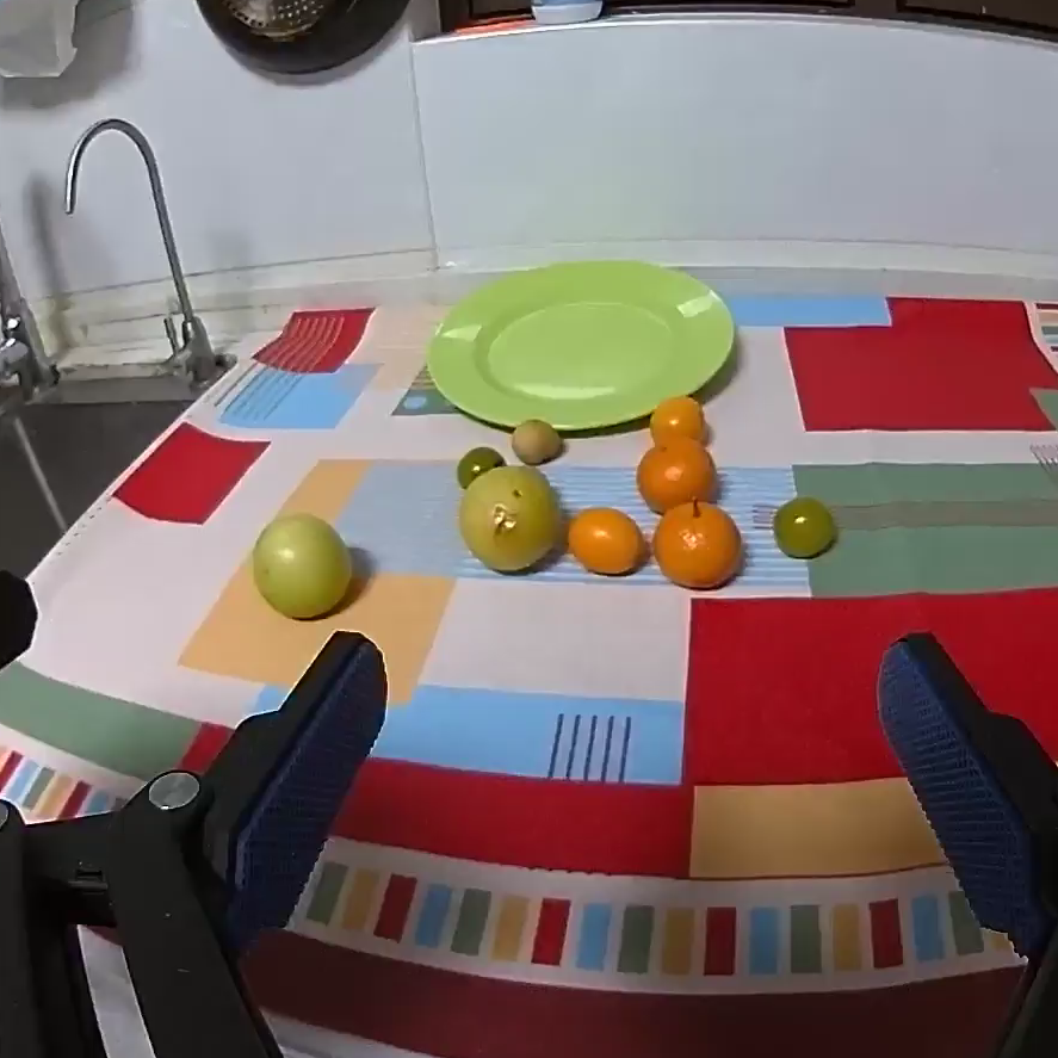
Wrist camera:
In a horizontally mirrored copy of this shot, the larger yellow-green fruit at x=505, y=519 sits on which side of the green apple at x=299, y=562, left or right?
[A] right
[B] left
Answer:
B
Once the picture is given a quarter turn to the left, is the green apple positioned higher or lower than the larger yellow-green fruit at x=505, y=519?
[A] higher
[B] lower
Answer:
B
